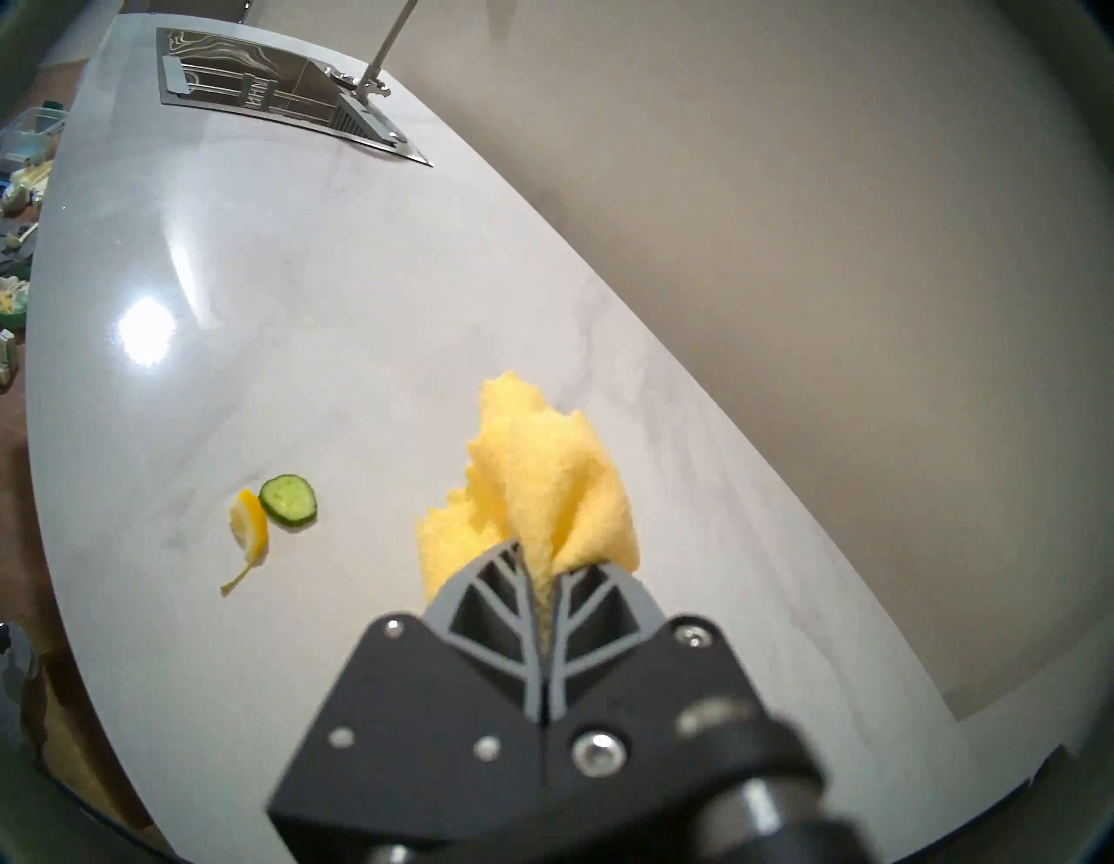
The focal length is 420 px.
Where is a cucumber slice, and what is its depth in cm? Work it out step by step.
Location: (288, 499)
Edge pixels: (265, 510), (313, 491)
Size in the image = √((313 - 265)² + (510 - 491)²) = 52 px
Real size ≈ 2.6 cm
Distance = focal length · real size / size in the image = 420 · 2.6 / 52 = 21.0 cm
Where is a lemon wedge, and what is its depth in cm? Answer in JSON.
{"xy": [249, 520], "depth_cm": 18.8}
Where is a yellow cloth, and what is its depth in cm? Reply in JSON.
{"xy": [543, 481], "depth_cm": 10.0}
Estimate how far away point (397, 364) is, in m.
0.33
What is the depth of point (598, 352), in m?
0.59
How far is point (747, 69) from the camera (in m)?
0.71
